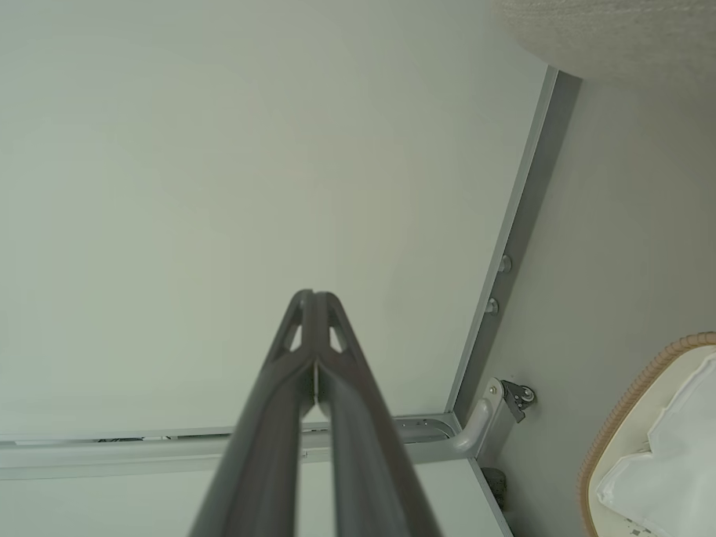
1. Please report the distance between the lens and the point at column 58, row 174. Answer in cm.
around 52.3 cm
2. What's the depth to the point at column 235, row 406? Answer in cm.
around 82.6 cm
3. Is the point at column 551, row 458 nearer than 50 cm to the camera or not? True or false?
false
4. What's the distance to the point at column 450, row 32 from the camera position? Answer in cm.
around 56.2 cm
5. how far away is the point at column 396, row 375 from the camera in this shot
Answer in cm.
around 88.5 cm
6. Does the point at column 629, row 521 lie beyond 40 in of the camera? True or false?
false
